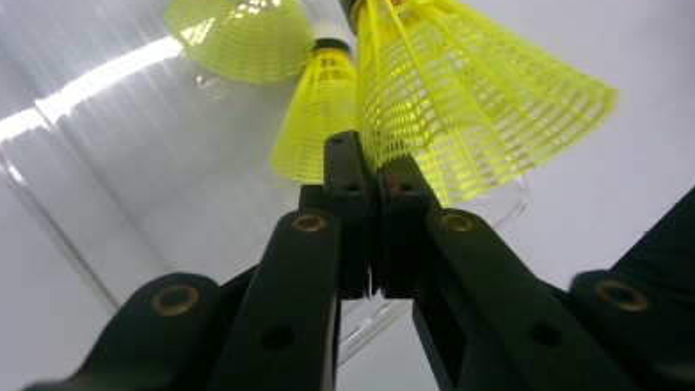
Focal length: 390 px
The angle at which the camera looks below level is 74°.
